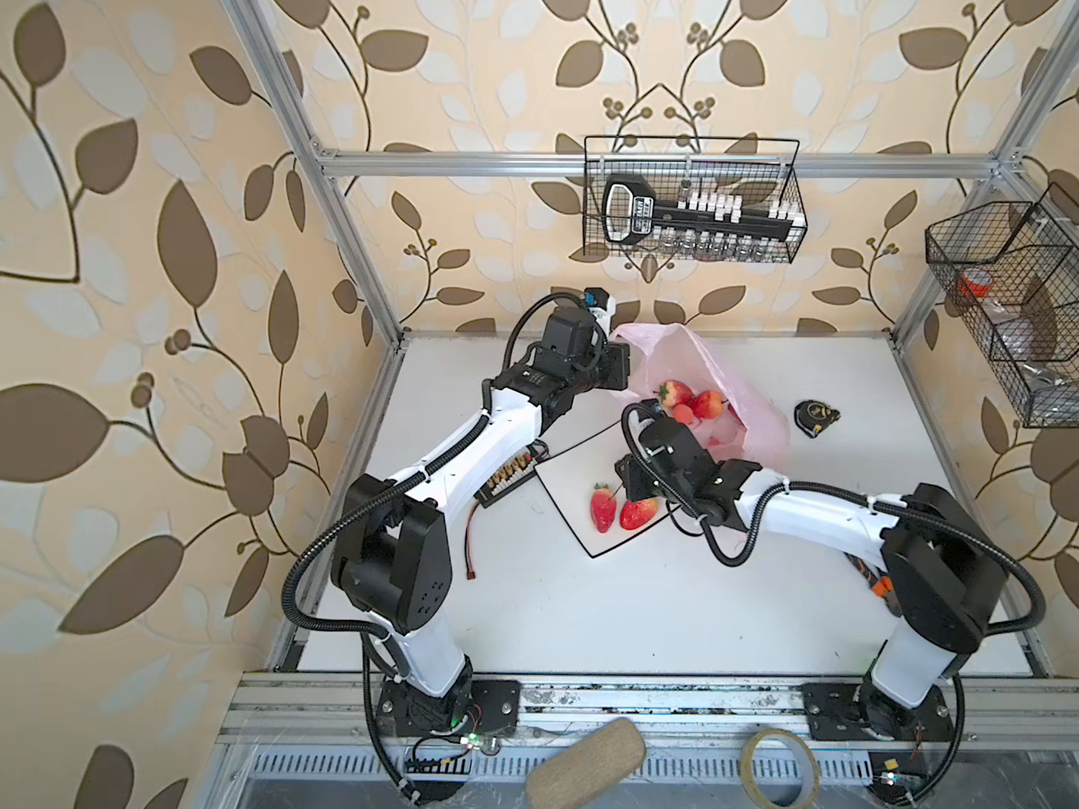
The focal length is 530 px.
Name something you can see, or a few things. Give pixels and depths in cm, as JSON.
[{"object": "black tape measure", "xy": [812, 416], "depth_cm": 104.5}, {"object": "black socket set tool", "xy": [632, 209], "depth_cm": 85.6}]
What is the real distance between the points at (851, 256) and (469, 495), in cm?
93.7
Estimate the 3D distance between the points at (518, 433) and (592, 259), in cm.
62.8
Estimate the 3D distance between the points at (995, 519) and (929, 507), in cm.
64.1
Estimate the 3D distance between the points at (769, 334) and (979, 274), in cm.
43.9
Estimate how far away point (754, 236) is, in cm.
87.8
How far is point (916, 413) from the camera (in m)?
1.091
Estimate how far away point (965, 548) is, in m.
0.496
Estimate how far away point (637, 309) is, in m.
1.213
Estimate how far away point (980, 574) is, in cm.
47.8
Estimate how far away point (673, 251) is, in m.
0.907
